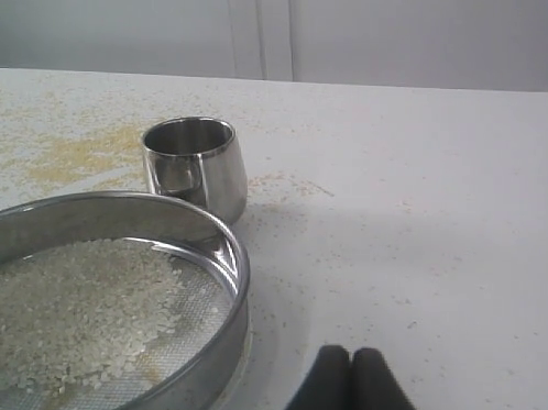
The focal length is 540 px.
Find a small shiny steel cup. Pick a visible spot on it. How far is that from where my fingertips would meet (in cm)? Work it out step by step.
Where the fingertips would meet: pixel (348, 387), depth ≈ 12.0 cm
Small shiny steel cup: pixel (194, 165), depth ≈ 39.4 cm
Forward = object depth − fingertip depth = 39.4 − 12.0 = 27.4 cm
Right of the fingertips ≈ -11.3 cm
Down from the fingertips ≈ -8.9 cm
Total distance = √(forward² + right² + down²) = √(27.4² + (-11.3)² + (-8.9)²) = 30.9 cm
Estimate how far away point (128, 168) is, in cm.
52.6
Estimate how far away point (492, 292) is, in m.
0.389
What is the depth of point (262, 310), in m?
0.377
